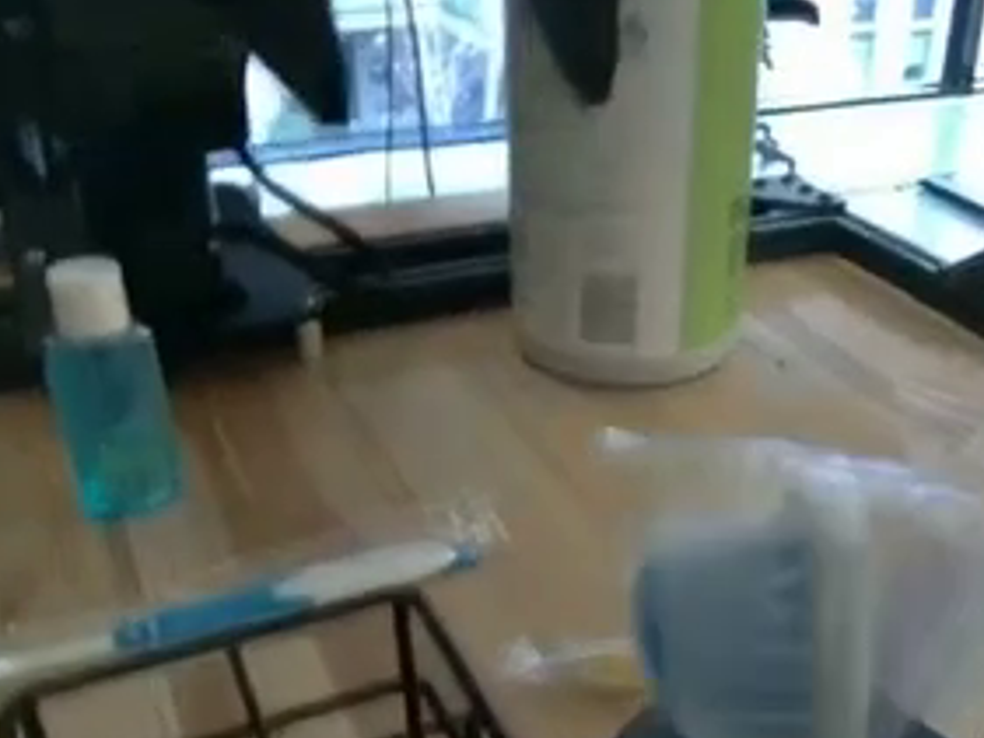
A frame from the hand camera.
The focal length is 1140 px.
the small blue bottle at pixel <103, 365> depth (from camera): 0.38 metres
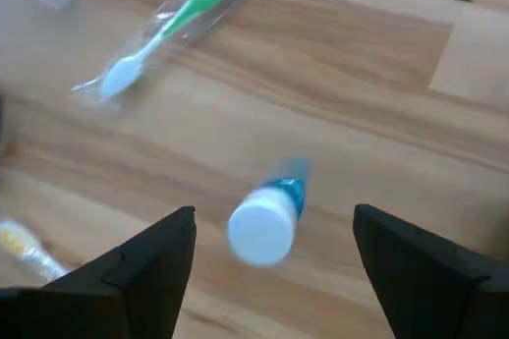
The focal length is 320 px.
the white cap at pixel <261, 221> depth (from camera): 0.11 metres
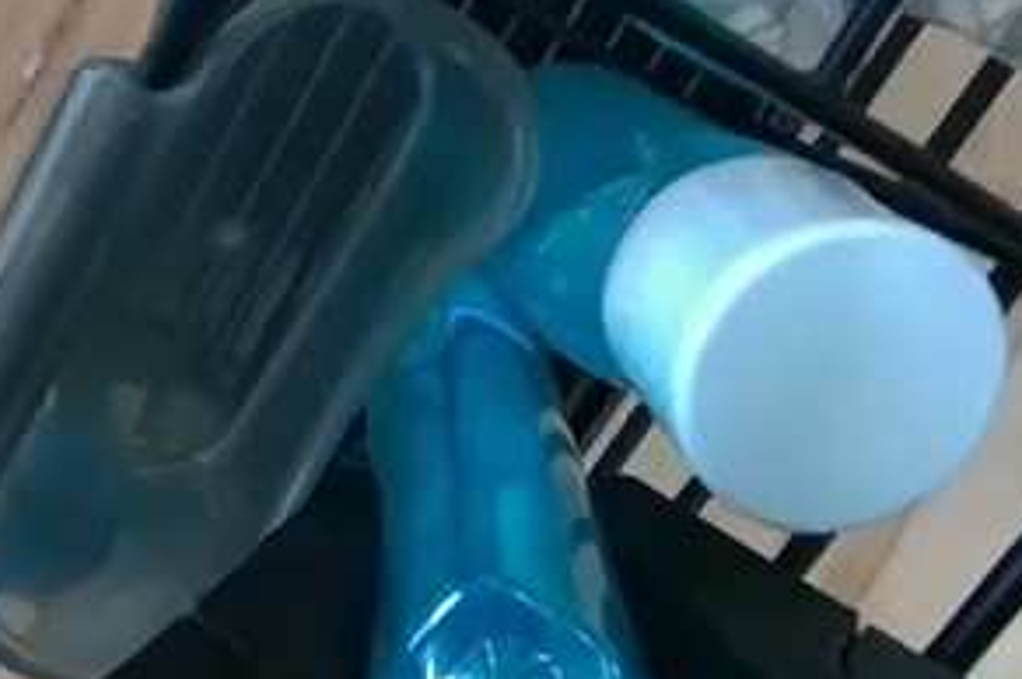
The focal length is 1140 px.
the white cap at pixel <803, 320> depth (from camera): 0.07 metres
